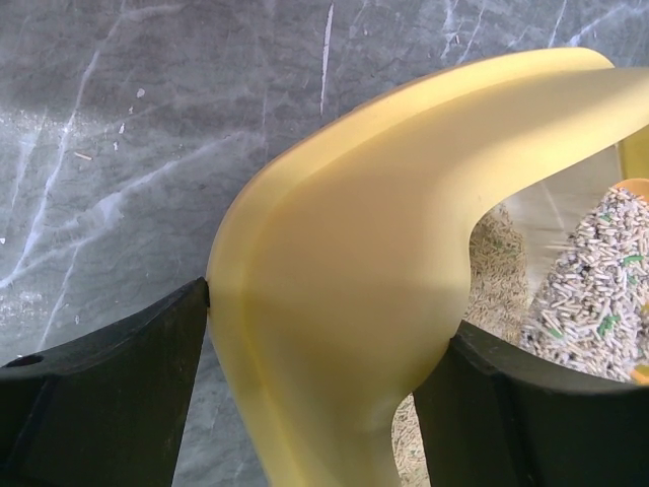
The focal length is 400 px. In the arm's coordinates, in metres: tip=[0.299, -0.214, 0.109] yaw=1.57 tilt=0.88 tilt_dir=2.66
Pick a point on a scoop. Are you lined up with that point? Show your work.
Scoop: pixel (339, 271)
Spot straight below the gripper: (307, 293)
Error right in the picture ≈ -0.002 m
Error up in the picture ≈ 0.013 m
Picture right, in the arm's axes = (cos(yaw), sin(yaw)) = (cos(1.57), sin(1.57)) = (0.001, 1.000)
Picture up, in the arm's axes = (-sin(yaw), cos(yaw)) = (-1.000, 0.001)
Move = error right * picture right + error up * picture up = -0.002 * (0.001, 1.000) + 0.013 * (-1.000, 0.001) = (-0.013, -0.002) m
Target = tip + move = (0.299, -0.214) + (-0.013, -0.002) = (0.286, -0.216) m
Distance to move = sqrt((-0.013)^2 + (-0.002)^2) = 0.013 m
Lined up (within 0.02 m)? 0.013 < 0.02, so yes
